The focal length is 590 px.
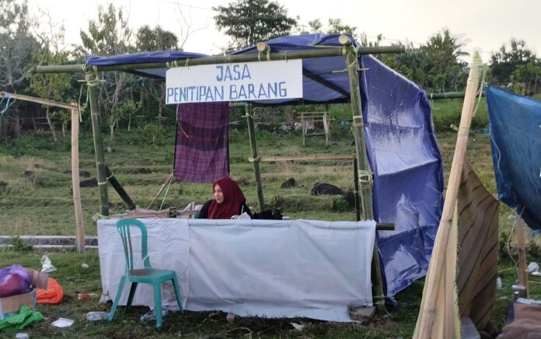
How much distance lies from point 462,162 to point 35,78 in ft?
75.2

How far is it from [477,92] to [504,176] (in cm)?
163

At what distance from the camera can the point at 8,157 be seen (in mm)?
20328

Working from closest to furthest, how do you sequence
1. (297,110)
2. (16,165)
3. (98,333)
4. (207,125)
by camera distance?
(98,333), (207,125), (16,165), (297,110)

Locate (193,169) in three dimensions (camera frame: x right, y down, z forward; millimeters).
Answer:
(-1014, -5, 7730)

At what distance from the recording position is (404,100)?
7.73 meters

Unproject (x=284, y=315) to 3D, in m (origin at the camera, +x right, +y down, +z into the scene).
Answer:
(0.13, 1.33, 5.39)

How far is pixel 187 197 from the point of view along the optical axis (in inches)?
582

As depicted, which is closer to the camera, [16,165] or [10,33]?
[16,165]

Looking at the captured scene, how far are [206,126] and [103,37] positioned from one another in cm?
1715

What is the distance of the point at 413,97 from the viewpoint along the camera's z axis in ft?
27.0

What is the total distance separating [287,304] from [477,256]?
1.84m

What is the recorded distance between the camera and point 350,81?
5.43m

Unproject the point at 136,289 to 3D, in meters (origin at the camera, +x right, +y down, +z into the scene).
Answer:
(-1.31, 1.17, 5.75)

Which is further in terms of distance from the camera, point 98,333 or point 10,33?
point 10,33

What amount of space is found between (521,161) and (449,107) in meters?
22.9

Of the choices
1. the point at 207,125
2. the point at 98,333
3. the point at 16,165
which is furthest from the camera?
the point at 16,165

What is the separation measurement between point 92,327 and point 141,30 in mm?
24431

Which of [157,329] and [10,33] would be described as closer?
[157,329]

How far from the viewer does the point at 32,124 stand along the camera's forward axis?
84.4 feet

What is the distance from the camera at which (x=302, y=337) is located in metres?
4.93

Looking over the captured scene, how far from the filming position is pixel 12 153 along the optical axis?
21.6m

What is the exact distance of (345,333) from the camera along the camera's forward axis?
16.3 ft
